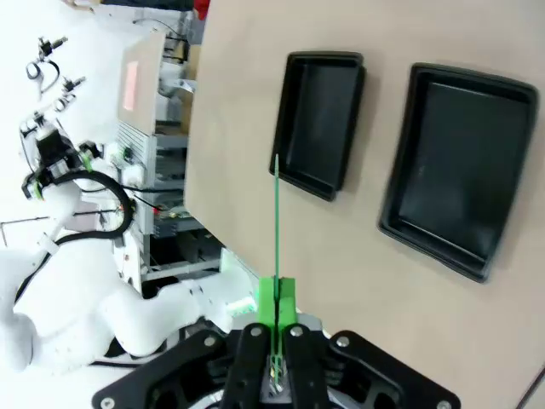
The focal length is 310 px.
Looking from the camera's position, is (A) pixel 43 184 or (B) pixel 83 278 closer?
(A) pixel 43 184

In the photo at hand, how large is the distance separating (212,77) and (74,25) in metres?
2.792

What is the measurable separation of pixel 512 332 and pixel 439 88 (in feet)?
0.896

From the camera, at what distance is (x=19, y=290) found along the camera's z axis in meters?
0.543

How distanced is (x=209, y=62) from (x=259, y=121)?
0.268m

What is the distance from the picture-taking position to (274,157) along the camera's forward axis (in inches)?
18.54

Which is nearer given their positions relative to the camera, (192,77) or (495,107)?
(495,107)

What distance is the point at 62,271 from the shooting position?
8.649 ft

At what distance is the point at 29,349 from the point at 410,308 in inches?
30.00

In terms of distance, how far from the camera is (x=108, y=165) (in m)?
2.275

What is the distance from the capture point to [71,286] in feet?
9.000

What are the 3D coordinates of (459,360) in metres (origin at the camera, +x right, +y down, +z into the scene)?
(0.215, 0.170, 0.275)

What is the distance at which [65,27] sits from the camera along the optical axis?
2.066 m

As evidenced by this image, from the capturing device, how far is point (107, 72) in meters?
2.562

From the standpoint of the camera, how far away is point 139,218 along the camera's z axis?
5.925 feet

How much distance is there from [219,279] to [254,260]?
0.284 metres

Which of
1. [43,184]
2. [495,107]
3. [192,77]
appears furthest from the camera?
[192,77]

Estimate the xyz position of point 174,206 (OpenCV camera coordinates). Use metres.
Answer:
(-0.701, -0.043, 2.087)

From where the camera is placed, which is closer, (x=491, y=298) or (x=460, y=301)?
(x=491, y=298)

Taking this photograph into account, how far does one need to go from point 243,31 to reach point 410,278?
0.540 metres

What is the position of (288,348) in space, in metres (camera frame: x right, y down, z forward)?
(0.005, 0.046, 0.096)

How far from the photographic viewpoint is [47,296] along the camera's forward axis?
8.398 feet

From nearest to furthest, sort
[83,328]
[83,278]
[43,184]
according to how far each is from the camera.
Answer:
[43,184]
[83,328]
[83,278]
